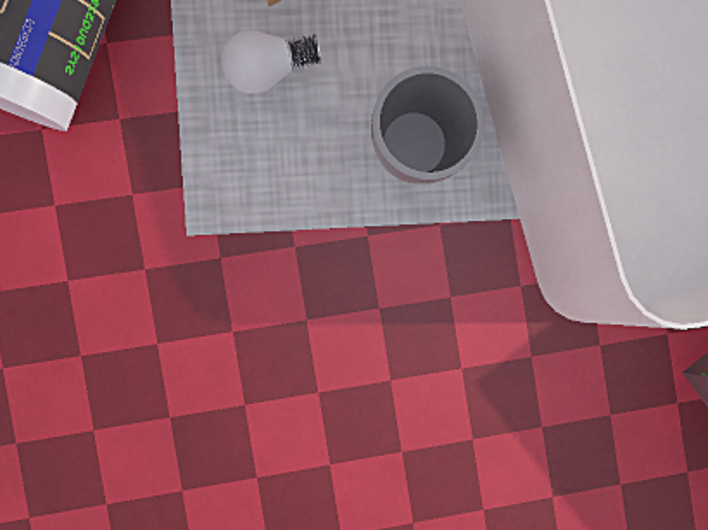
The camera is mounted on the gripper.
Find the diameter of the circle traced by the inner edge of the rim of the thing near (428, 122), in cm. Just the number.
5.0
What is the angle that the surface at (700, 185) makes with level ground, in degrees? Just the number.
0
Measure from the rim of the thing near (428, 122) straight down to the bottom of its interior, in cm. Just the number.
5.5
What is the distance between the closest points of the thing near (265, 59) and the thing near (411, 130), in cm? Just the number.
4.2
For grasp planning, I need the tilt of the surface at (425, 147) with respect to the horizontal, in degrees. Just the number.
0
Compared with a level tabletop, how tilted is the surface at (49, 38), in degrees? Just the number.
37
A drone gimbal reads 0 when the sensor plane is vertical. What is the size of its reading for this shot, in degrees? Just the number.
86
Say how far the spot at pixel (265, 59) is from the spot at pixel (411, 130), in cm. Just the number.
9.1
